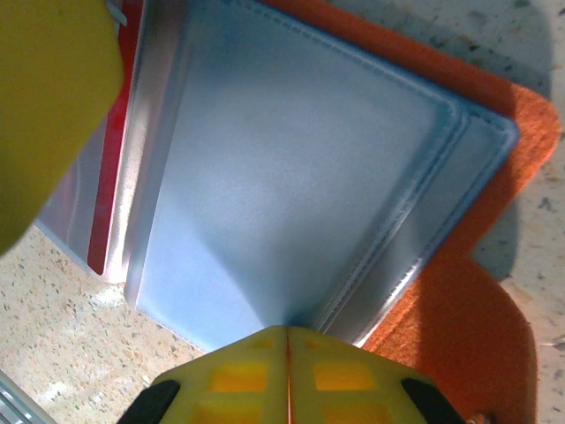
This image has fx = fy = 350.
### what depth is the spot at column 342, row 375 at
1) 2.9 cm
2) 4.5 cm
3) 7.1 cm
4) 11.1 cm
3

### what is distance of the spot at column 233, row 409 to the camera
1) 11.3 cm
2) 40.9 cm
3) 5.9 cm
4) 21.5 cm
3

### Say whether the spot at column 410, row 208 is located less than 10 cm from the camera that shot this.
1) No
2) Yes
2

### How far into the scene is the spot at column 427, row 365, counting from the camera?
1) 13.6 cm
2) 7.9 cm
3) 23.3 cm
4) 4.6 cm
2

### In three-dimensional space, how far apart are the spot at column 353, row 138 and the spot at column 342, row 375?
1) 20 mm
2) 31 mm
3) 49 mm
3

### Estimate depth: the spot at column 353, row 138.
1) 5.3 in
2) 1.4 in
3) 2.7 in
3

